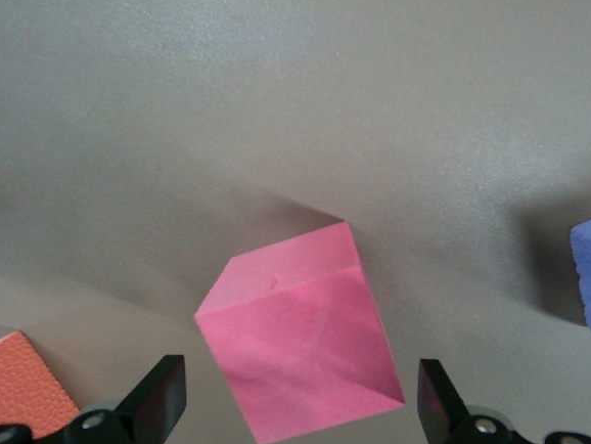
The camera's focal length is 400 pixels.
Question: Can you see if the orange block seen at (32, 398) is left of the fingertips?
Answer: yes

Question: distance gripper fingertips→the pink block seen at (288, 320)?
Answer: approximately 4 cm

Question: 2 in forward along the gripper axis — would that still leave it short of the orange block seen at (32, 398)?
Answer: no

